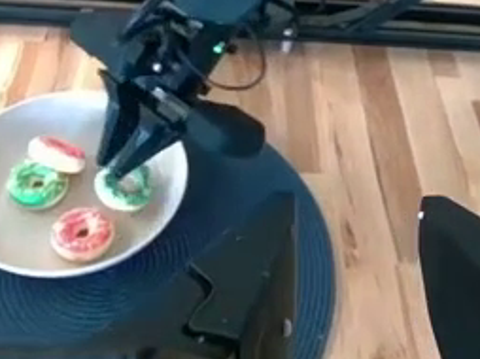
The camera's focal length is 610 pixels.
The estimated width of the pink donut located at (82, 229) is 4.8 centimeters.
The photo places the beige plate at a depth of 50.7 centimeters.
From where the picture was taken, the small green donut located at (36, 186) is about 52.4 centimeters away.
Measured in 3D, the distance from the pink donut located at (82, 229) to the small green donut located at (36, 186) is 6.2 centimeters.
